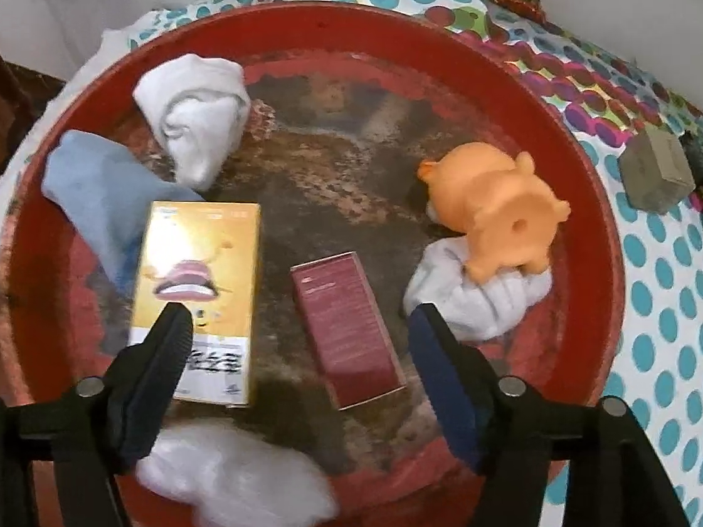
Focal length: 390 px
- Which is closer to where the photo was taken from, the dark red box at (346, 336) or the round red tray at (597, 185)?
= dark red box
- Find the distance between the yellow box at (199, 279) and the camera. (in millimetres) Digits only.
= 153
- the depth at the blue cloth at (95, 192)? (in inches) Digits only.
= 6.5
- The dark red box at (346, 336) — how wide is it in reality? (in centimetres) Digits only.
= 2.9
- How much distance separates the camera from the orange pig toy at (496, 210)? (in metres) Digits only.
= 0.138
